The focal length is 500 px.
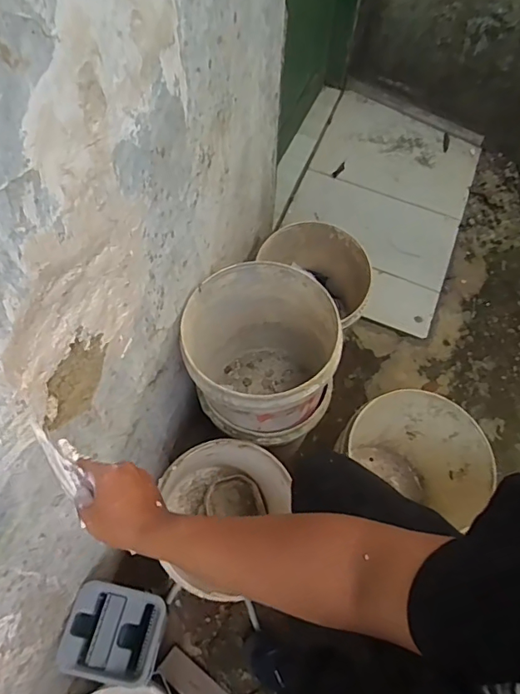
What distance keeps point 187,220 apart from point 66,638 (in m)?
0.832

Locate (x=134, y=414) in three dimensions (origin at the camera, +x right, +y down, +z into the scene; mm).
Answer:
(-243, 131, 970)

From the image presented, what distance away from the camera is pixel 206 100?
0.775m

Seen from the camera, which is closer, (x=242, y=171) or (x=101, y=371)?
(x=101, y=371)

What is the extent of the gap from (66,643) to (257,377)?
72.4cm

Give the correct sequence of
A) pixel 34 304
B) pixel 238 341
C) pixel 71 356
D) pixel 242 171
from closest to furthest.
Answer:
pixel 34 304
pixel 71 356
pixel 242 171
pixel 238 341

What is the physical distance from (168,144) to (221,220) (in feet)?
1.229

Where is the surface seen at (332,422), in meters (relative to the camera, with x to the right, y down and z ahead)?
(0.231, 0.241, 1.598)

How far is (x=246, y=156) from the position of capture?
1.109m

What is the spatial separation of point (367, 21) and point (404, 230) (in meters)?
0.907

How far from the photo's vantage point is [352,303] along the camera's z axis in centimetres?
156.3

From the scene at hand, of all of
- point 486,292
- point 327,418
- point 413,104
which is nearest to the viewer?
point 327,418

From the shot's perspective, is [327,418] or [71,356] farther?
[327,418]

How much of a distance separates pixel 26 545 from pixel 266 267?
67.5cm

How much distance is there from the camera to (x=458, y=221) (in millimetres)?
1980

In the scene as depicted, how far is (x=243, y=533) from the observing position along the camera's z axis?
459mm

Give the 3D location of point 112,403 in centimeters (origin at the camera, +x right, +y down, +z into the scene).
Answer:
(-24.9, 9.5, 84.8)

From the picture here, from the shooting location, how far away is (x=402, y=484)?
1.426m

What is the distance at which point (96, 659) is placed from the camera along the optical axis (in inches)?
38.23

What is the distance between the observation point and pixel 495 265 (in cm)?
191.6

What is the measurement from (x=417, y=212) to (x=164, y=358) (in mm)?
1331

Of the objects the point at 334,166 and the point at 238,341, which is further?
the point at 334,166

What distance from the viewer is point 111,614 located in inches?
40.15
